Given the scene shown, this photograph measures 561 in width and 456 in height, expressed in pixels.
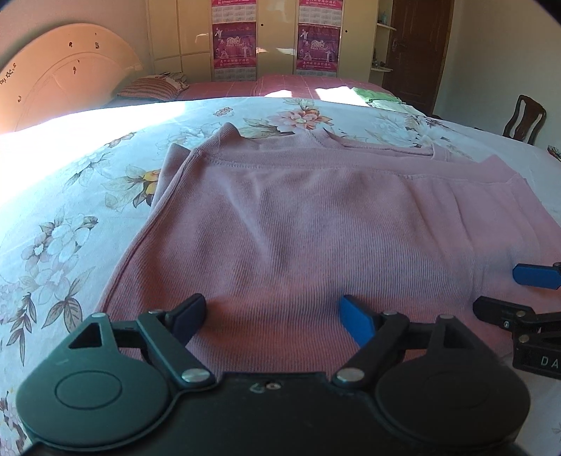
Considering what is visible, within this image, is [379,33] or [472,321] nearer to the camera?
[472,321]

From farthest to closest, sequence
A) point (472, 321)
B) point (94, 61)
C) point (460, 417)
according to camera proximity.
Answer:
point (94, 61) > point (472, 321) > point (460, 417)

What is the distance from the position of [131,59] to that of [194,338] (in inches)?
86.09

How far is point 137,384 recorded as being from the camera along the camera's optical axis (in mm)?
49

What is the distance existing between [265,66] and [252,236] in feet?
7.835

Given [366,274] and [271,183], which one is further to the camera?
[271,183]

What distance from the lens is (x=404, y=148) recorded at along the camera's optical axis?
31.9 cm

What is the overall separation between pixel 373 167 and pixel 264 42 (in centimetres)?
228.8

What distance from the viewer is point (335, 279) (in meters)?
0.158

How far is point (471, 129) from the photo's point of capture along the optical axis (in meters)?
0.437

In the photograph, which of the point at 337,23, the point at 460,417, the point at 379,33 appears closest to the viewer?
the point at 460,417

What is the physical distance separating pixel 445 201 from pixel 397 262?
0.120m

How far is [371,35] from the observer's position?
6.119 ft

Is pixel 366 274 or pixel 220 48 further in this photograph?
pixel 220 48

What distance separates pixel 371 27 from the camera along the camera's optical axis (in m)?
1.800

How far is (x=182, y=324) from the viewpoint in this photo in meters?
0.105

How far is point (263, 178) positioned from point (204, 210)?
0.059 meters

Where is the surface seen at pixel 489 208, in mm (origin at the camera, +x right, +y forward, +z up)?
(238, 227, 24)

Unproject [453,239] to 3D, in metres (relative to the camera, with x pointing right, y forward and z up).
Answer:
(0.146, 0.186, -0.008)

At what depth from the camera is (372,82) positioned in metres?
2.459

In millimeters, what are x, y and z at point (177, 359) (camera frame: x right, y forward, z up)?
(-29, 64, -37)

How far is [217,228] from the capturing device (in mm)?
197

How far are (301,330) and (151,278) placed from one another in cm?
9.8
